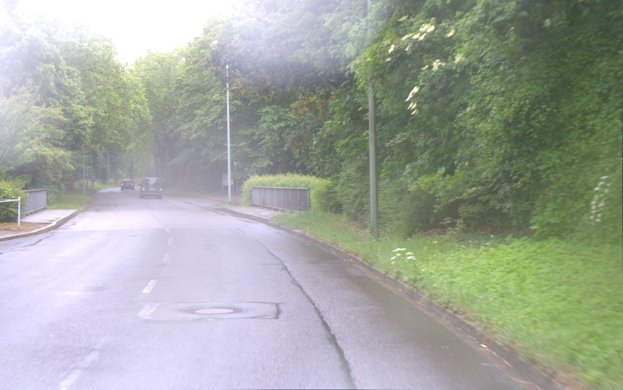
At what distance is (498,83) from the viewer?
55.8ft

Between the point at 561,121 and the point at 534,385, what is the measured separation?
8737 mm

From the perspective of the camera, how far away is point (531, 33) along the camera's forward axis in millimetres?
16695

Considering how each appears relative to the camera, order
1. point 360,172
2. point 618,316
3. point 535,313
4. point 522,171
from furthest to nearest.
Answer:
point 360,172, point 522,171, point 535,313, point 618,316

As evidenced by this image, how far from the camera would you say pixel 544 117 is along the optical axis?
16405 millimetres

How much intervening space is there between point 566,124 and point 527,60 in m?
1.15

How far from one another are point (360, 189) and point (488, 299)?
59.1 feet

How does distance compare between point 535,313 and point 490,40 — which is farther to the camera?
point 490,40

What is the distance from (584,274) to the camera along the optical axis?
12930 mm

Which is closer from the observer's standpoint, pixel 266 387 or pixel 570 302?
pixel 266 387

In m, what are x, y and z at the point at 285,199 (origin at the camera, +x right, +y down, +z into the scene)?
(-1.01, 0.37, 47.44)

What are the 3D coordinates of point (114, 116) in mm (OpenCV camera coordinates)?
(-12906, -4896, 73594)

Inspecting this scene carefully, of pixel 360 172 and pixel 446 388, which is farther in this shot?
pixel 360 172

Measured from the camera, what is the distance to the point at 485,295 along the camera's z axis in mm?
12133

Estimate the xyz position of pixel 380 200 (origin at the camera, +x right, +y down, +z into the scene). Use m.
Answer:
(1.77, 0.22, 27.61)

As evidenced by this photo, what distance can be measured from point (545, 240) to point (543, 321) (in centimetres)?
766

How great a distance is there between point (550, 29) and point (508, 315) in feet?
24.9

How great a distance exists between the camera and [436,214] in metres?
23.4

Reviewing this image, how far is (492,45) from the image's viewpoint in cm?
1720

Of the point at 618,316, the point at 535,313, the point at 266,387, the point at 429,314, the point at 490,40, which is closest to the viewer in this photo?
the point at 266,387

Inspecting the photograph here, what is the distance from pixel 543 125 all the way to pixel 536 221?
1.62 meters

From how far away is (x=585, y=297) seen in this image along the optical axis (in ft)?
36.3

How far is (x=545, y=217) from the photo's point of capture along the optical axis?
17.0 metres
